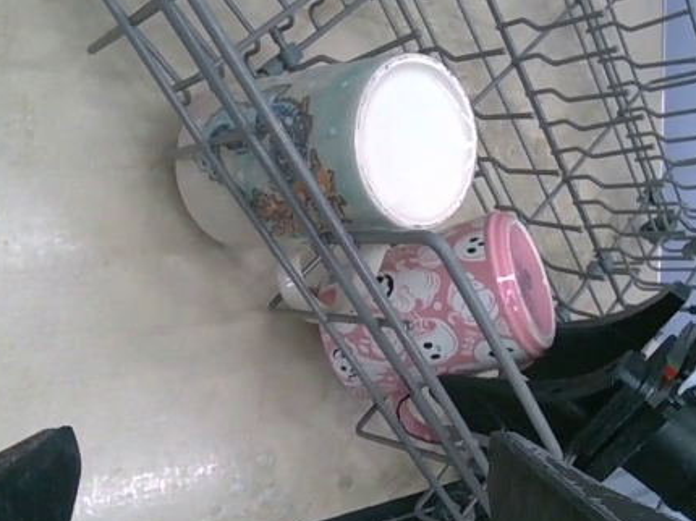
If the photo is trimmed a little at a time from the bottom, which of the cream mug at (348, 146) or the pink mug at (445, 316) gets cut off first?
[A] the pink mug
[B] the cream mug
=> [A] the pink mug
Reading the photo as a north-up map, which of the pink mug at (445, 316) or the cream mug at (348, 146) would you reach first when walking in from its southern edge?
[A] the pink mug
[B] the cream mug
=> [A] the pink mug
